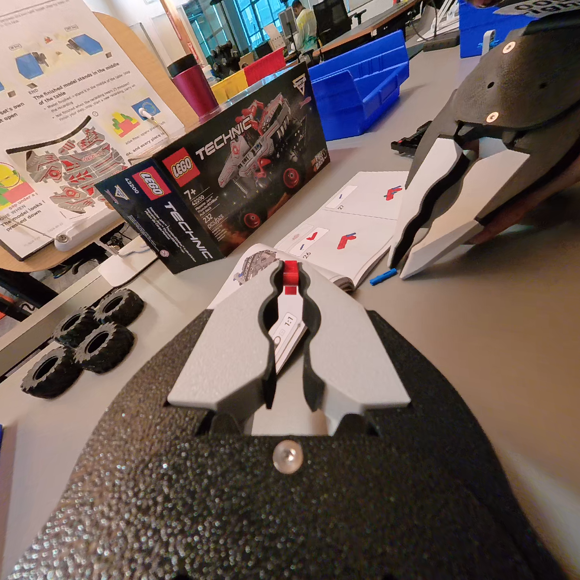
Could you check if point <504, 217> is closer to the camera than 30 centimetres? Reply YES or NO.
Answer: YES.
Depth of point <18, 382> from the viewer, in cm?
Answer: ~32.0 centimetres.
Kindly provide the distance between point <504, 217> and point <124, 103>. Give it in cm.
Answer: ~47.9 centimetres.
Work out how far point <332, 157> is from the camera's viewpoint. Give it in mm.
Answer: ~445 millimetres.
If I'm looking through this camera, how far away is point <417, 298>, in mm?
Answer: ~189 millimetres.
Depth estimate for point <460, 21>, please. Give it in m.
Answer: ~0.531 metres.
